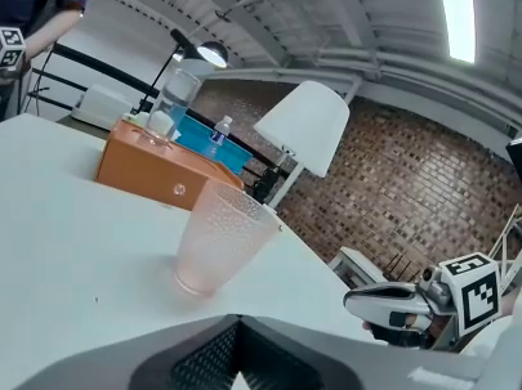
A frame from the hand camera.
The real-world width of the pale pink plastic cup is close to 6cm.
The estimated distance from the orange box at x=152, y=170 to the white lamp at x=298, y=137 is 29cm.
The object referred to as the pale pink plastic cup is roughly 11cm long.
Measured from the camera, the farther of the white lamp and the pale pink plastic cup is the white lamp.
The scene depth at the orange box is 27cm.
